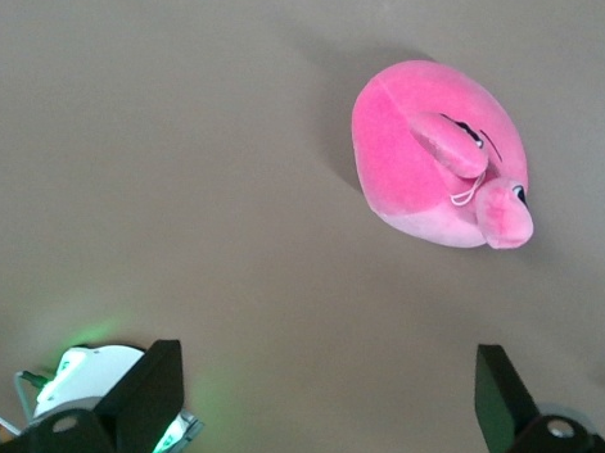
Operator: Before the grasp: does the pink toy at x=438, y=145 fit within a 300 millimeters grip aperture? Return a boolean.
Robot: True
